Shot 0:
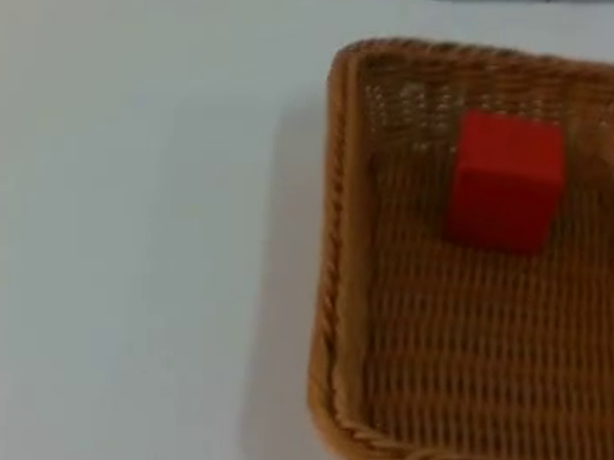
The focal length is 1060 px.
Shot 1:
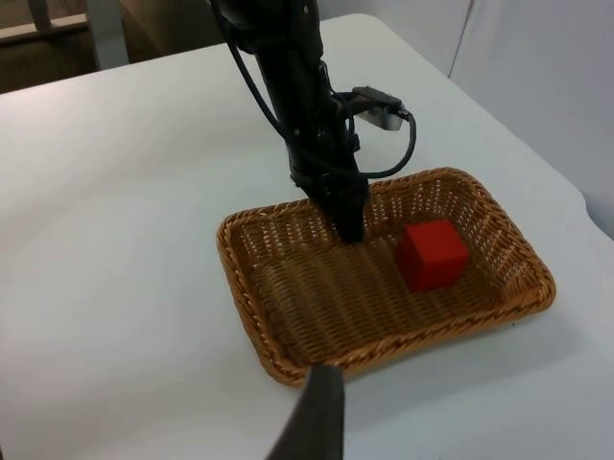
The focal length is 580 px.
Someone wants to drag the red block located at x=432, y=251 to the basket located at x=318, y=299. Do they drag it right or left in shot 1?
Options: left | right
left
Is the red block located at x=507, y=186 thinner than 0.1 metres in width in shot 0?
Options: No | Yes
Yes
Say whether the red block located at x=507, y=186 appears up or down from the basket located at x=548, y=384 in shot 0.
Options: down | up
up
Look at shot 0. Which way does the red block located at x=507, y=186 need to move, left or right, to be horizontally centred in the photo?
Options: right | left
left
